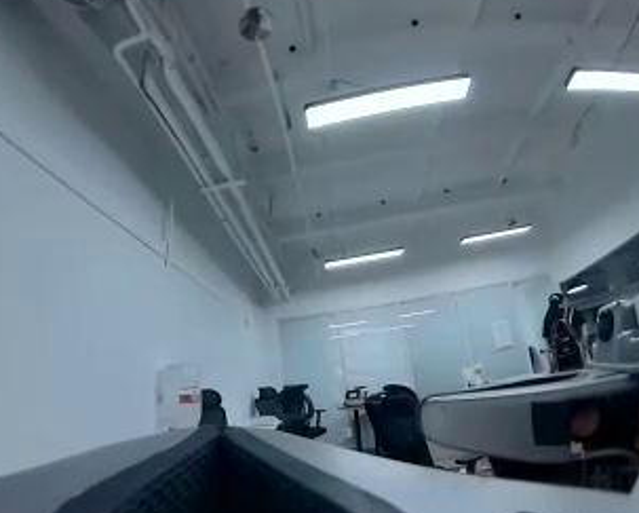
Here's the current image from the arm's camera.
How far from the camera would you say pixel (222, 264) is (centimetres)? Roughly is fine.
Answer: 382
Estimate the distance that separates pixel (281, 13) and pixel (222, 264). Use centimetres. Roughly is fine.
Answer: 276
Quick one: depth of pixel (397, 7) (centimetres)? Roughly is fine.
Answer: 236
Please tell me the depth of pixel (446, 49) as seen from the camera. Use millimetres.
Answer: 2833
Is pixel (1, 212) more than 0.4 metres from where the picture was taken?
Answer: yes
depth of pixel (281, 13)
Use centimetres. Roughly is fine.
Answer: 218
